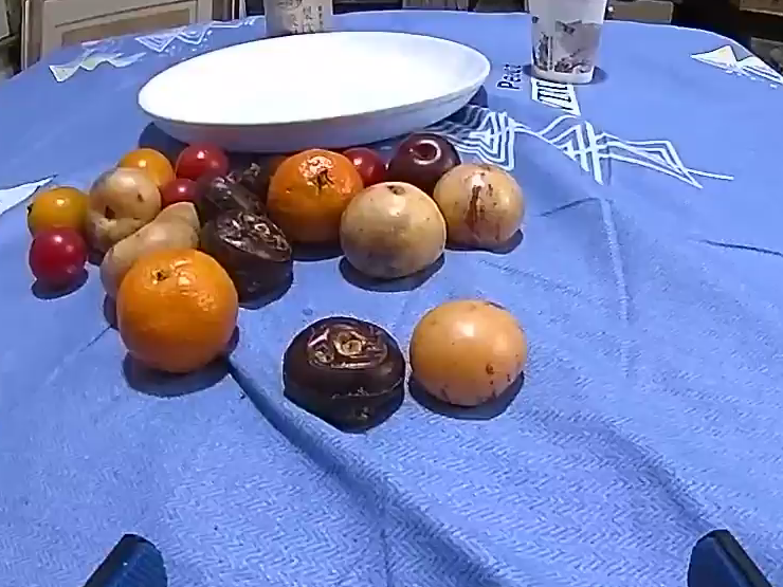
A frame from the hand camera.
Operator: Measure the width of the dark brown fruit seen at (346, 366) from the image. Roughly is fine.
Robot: Approx. 42 millimetres.
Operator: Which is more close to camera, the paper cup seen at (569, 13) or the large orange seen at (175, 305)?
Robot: The large orange.
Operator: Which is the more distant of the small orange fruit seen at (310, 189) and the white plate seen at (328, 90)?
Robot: The white plate.
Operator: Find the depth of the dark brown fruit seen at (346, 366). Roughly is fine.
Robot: Approx. 211 millimetres.
